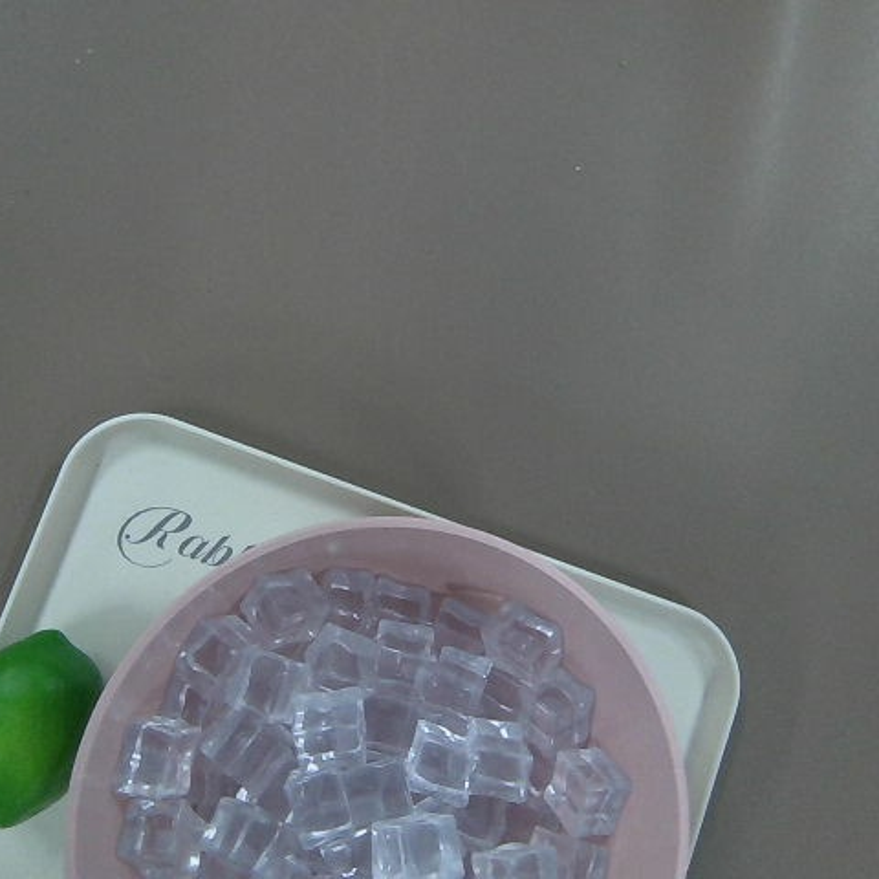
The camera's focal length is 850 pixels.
Suppose the planner flips the frame vertically. Which side, left or right, holds the ice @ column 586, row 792? Right.
Which side of centre would the ice appear on in a copy of this photo wrongly mirrored left-to-right twice, left or right? Right.
